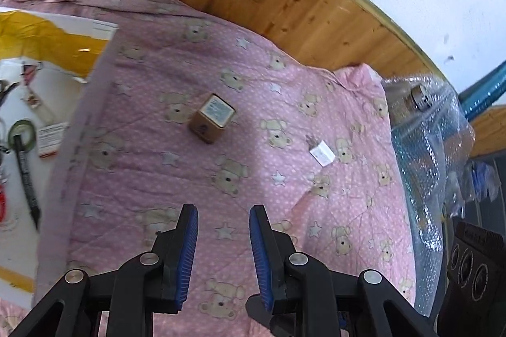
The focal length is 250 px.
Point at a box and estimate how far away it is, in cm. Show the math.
Position in the image: (212, 118)
Opposite edges: (198, 136), (225, 101)
Size in pixels = sqrt((225 - 198)^2 + (136 - 101)^2) = 44 px
Actual size ≈ 6.3 cm
Distance = focal length * actual size / size in pixels = 250 * 6.3 / 44 = 35.8 cm
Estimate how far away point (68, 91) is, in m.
0.312
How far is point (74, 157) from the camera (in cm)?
22.4
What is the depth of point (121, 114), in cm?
33.6
